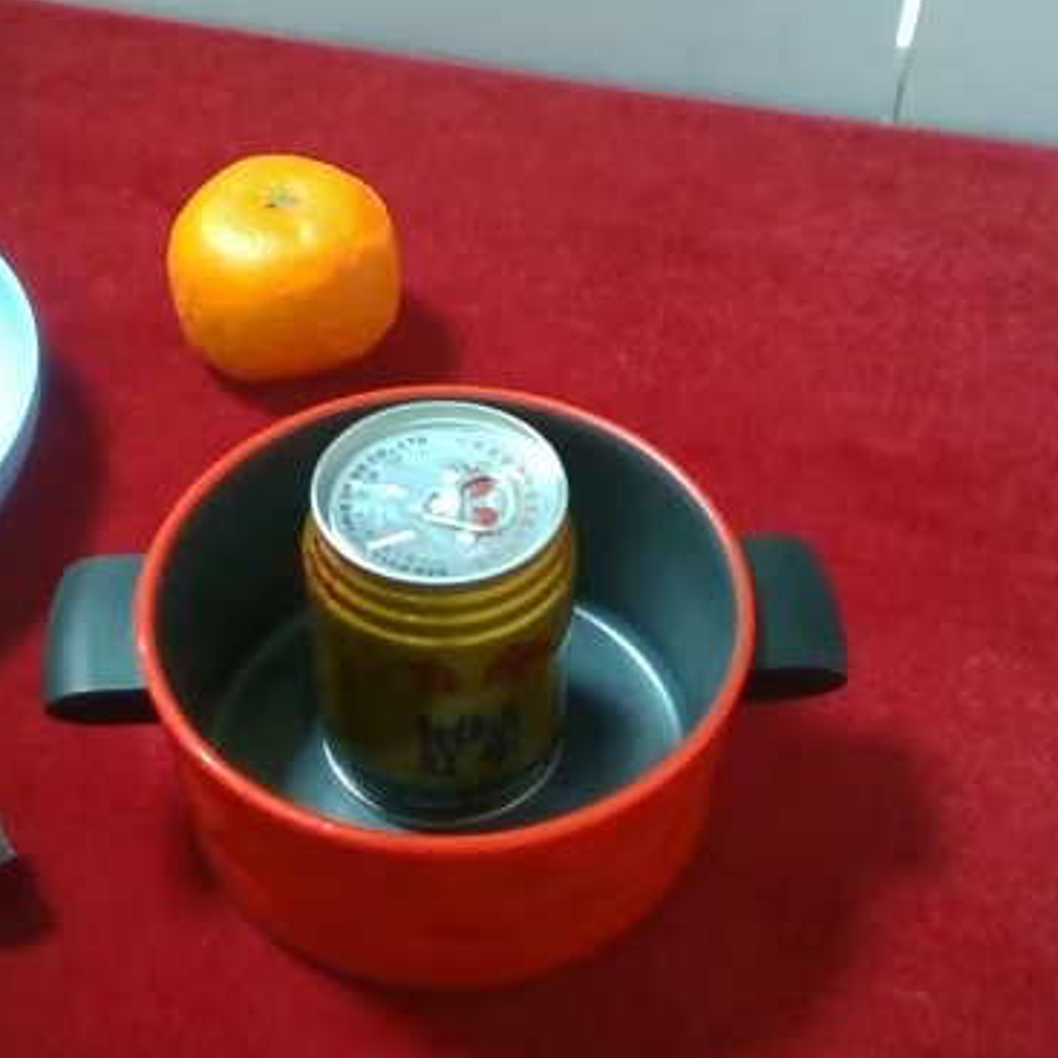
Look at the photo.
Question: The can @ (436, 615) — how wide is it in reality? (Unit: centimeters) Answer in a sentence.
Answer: To fit around the can @ (436, 615), the fingers should spread 6.0 centimeters.

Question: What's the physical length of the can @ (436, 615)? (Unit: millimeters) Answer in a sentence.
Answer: Taking its longest dimension, the can @ (436, 615) measures about 101 millimeters.

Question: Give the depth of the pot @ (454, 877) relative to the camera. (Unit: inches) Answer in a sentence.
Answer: The estimated depth of the pot @ (454, 877) from the camera is 14.6 inches.

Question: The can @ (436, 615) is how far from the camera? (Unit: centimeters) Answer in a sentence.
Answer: The camera sees the can @ (436, 615) at a depth of 38.9 centimeters.

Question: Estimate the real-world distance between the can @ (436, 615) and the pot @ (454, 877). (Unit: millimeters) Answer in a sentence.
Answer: Taking depth into account, the can @ (436, 615) and the pot @ (454, 877) are 57 millimeters apart.

